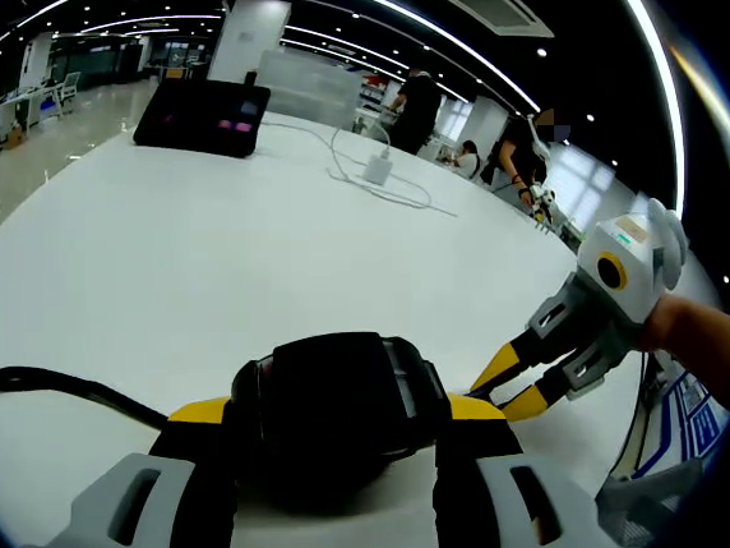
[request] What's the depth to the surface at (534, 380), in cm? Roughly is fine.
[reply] 25 centimetres
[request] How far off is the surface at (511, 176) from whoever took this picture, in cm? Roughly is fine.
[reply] 128 centimetres
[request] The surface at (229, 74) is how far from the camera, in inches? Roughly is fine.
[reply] 135 inches
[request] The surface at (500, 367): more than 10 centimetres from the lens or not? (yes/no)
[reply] Yes
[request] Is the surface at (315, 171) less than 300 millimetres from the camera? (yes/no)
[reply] No
